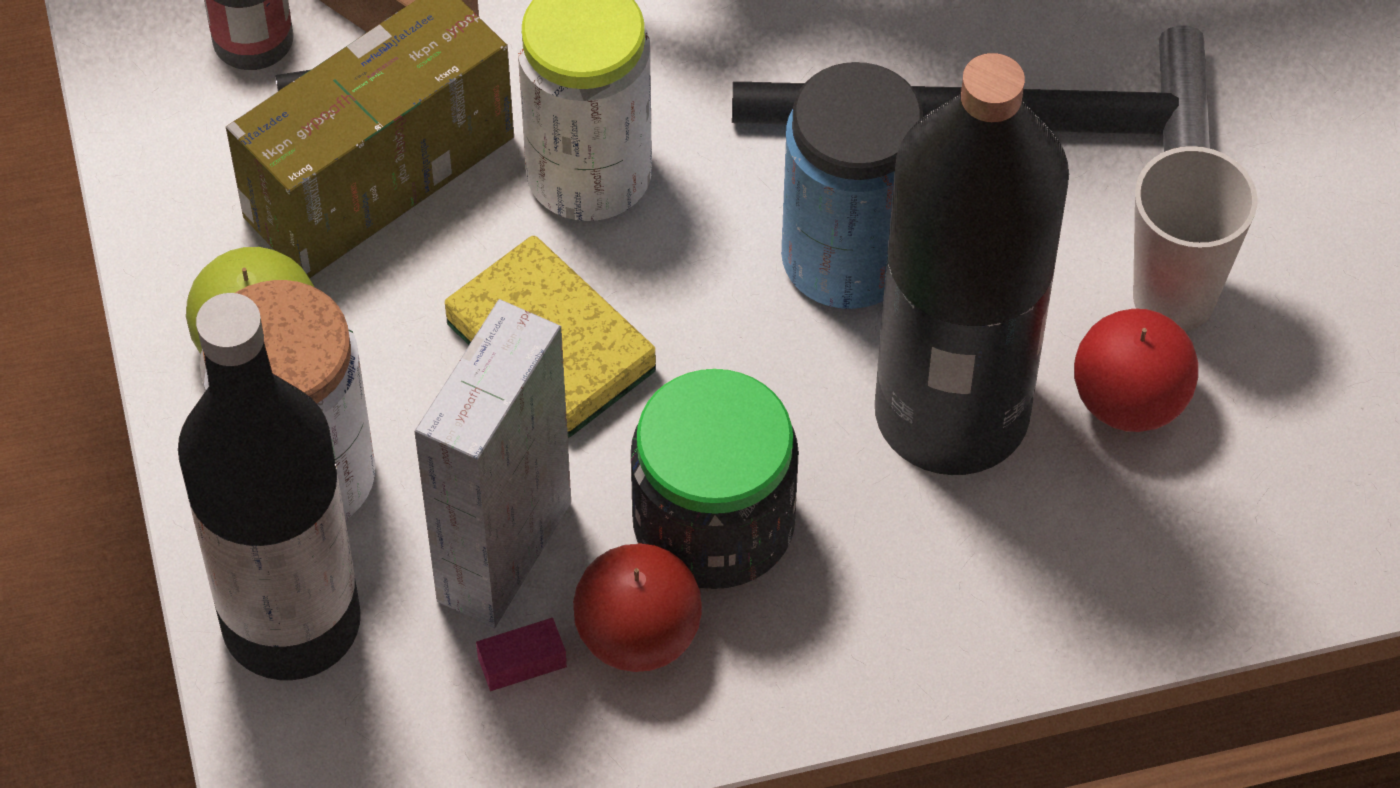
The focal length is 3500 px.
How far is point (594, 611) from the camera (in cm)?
184.2
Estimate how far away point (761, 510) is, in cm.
184.6
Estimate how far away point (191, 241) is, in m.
2.027
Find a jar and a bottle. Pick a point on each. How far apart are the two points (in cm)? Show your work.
Jar: pixel (586, 105), depth ~ 193.1 cm
Bottle: pixel (969, 274), depth ~ 177.4 cm
Difference across the image ~ 22.2 cm
Depth difference = 193.1 - 177.4 = 15.7 cm
Straight-line distance = sqrt(difference across the image**2 + depth difference**2) = sqrt(22.2**2 + 15.7**2) = 27.2 cm
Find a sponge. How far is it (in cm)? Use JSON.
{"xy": [582, 314], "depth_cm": 197.3}
